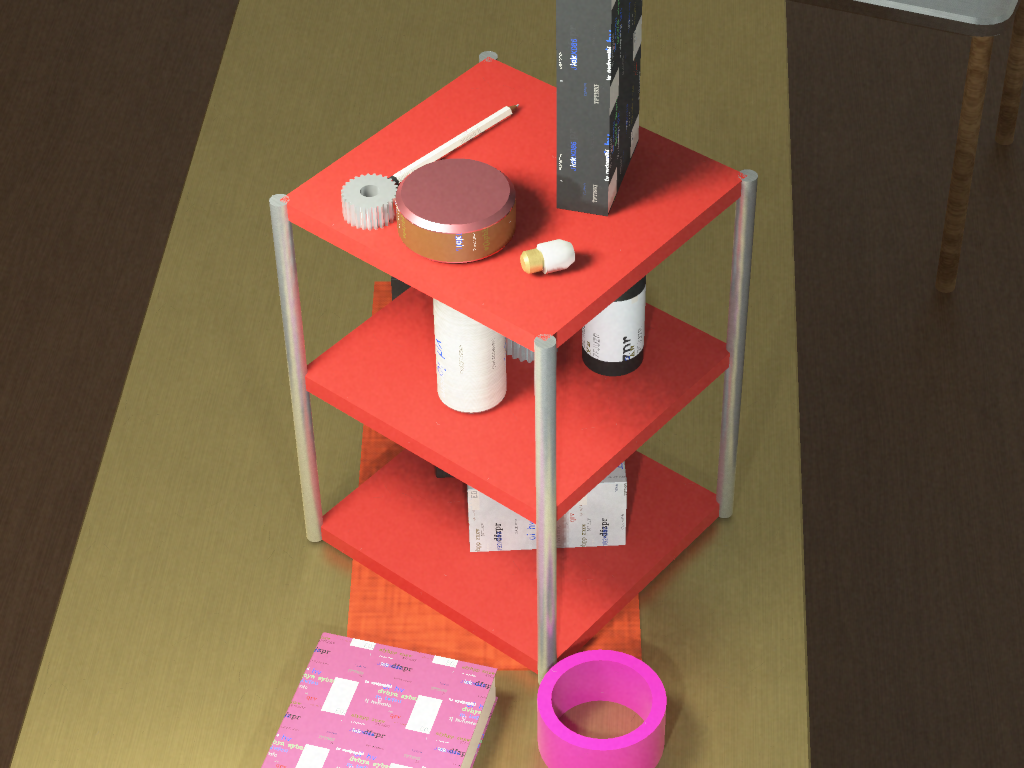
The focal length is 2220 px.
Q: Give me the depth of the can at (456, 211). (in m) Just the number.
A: 1.5
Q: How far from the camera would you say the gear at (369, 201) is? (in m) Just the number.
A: 1.6
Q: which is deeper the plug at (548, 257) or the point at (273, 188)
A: point at (273, 188)
